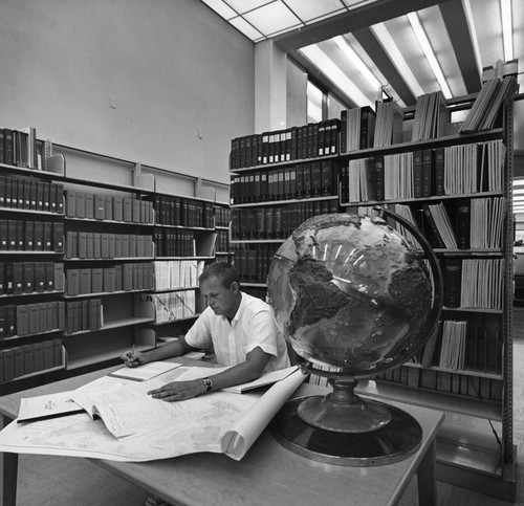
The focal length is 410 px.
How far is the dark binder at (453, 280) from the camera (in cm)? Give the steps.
Endpoints: (451, 258), (451, 308)
Real span ≈ 28.0 cm
Apparent span = 308 - 258 = 50 px
Distance from the camera = focal length · real span / apparent span = 410 · 28.0 / 50 = 229.6 cm
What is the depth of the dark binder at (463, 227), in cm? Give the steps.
Endpoints: (463, 200), (462, 249)
Real span ≈ 27.0 cm
Apparent span = √((463 - 462)² + (249 - 200)²) = 49 px
Distance from the camera = focal length · real span / apparent span = 410 · 27.0 / 49 = 225.9 cm
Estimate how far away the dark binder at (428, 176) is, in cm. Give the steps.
Endpoints: (428, 149), (427, 196)
Real span ≈ 27.3 cm
Apparent span = √((428 - 427)² + (196 - 149)²) = 47 px
Distance from the camera = focal length · real span / apparent span = 410 · 27.3 / 47 = 238.1 cm
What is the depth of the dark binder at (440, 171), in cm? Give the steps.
Endpoints: (439, 148), (439, 195)
Real span ≈ 27.3 cm
Apparent span = 195 - 148 = 47 px
Distance from the camera = focal length · real span / apparent span = 410 · 27.3 / 47 = 238.1 cm
